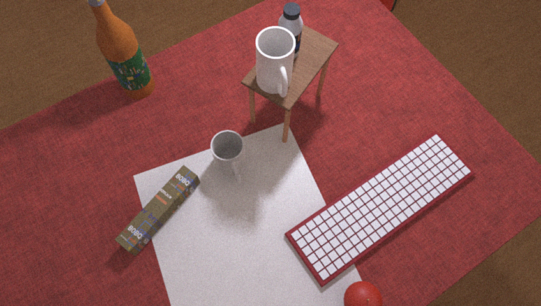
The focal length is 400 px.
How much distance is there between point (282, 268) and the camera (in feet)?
2.723

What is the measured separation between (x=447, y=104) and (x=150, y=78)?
0.721m

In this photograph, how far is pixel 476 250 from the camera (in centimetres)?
85.3

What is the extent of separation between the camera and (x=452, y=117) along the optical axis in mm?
979

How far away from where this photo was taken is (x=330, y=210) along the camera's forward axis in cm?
86.3

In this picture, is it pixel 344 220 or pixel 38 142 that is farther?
pixel 38 142

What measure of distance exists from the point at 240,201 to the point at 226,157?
0.351 feet

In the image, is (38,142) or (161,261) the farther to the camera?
(38,142)

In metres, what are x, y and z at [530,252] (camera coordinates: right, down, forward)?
(1.044, 0.399, 1.626)

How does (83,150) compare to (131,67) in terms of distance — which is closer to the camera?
(131,67)

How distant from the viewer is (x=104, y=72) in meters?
1.920

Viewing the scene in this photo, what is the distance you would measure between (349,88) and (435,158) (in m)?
0.264

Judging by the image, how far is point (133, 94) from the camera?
95.7 cm

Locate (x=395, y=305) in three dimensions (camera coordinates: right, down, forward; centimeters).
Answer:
(25.0, 30.3, 80.7)

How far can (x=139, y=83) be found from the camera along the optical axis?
3.038 feet

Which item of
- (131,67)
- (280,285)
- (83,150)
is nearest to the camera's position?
(280,285)

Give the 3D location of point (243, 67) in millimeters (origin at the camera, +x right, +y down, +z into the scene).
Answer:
(-69, -217, 1023)

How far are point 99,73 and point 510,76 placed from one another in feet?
6.480

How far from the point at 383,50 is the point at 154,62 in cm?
58.8

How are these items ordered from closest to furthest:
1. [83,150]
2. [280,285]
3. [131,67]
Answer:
[280,285] < [131,67] < [83,150]

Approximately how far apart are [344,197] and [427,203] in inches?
7.05

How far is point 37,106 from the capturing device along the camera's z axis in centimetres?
184.0

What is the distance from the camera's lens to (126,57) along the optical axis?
0.837 meters
